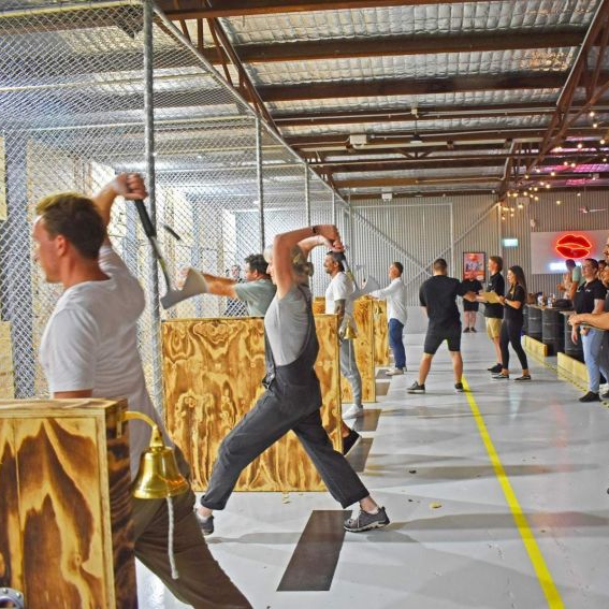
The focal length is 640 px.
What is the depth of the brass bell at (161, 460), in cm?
171.4
